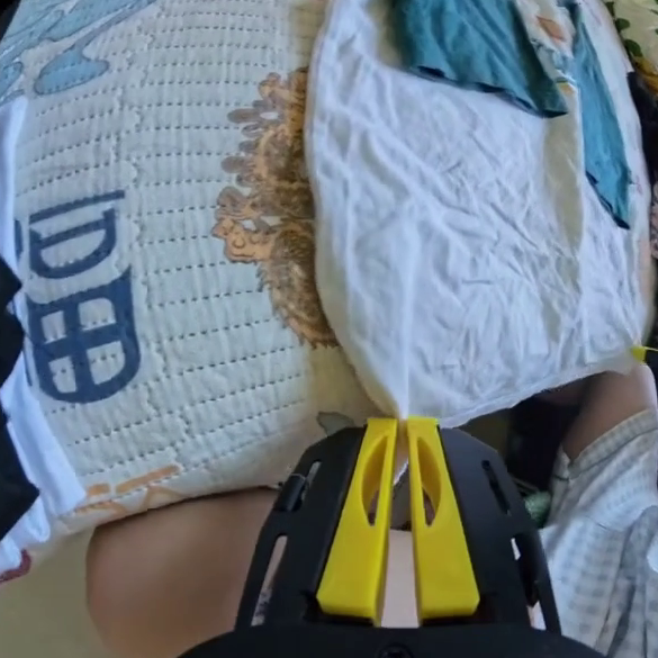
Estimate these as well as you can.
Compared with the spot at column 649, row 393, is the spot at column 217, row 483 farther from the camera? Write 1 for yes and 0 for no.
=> 0
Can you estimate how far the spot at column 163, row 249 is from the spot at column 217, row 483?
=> 104 mm
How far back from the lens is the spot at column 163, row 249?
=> 125 mm
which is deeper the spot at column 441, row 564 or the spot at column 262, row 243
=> the spot at column 262, row 243
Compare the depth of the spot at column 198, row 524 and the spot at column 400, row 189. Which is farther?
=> the spot at column 400, row 189
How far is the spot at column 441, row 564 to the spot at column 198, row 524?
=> 114 mm
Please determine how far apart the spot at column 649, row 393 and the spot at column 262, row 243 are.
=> 664 mm
